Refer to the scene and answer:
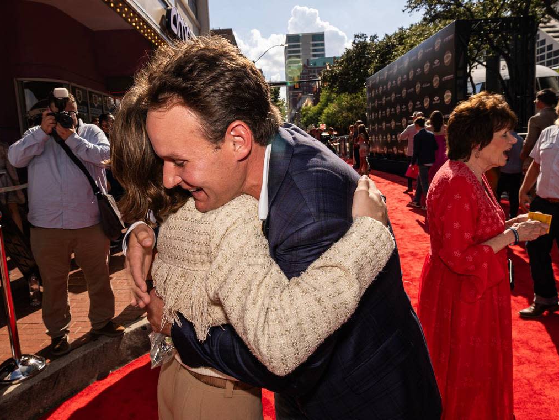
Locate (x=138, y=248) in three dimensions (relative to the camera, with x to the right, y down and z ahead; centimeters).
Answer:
(-56, 15, 148)

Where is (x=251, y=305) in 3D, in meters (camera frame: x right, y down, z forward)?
(-0.07, 0.23, 0.91)

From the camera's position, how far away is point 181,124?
110cm

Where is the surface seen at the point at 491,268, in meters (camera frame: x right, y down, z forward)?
(1.21, 0.33, 2.14)

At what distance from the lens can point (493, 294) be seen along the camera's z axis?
2.20 metres

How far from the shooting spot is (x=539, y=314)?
3971 millimetres

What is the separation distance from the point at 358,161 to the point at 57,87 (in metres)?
11.3

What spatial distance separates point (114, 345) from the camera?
353 centimetres

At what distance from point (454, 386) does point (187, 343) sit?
6.11 feet

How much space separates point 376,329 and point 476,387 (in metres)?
1.63

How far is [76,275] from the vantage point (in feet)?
18.2

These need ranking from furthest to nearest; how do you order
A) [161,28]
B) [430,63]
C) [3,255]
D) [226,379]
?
[430,63] → [161,28] → [3,255] → [226,379]

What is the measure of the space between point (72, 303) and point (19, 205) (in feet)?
7.88

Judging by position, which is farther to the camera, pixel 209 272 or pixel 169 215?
pixel 169 215

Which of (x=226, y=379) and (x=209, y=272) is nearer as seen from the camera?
(x=209, y=272)

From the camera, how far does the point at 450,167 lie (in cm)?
234

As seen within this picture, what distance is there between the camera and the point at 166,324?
126cm

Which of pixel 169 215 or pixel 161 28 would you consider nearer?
pixel 169 215

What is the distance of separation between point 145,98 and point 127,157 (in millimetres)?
330

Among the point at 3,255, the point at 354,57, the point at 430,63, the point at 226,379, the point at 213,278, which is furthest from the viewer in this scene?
the point at 354,57

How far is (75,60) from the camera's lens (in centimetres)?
828

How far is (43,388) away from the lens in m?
2.92

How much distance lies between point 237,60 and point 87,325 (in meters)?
3.76
